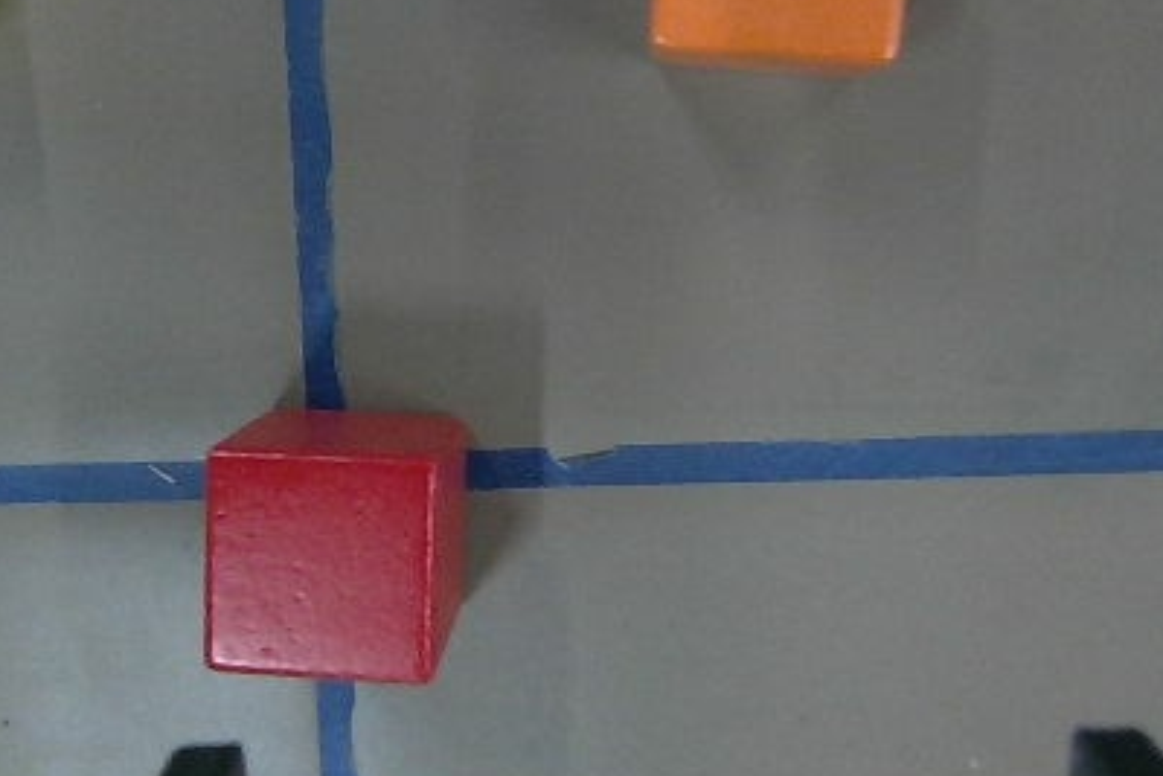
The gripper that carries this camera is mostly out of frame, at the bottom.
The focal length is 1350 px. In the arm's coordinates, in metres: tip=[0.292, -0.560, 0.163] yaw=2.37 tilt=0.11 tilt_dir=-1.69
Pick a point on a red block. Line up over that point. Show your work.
Red block: at (332, 510)
Going straight down, the gripper lands at: (653, 512)
Offset right in the image ≈ -0.066 m
Offset up in the image ≈ 0.012 m
Image right, in the arm's axes = (cos(yaw), sin(yaw)) = (cos(2.37), sin(2.37)) = (-0.717, 0.697)
Image up, in the arm's axes = (-sin(yaw), cos(yaw)) = (-0.697, -0.717)
Move = offset right × image right + offset up × image up = -0.066 × (-0.717, 0.697) + 0.012 × (-0.697, -0.717) = (0.039, -0.055) m
New position = tip + move = (0.292, -0.560) + (0.039, -0.055) = (0.331, -0.615) m
Length of the move = √(0.039² + (-0.055)²) = 0.067 m
Lined up before moving (within 0.02 m)? 0.067 ≥ 0.02, so no
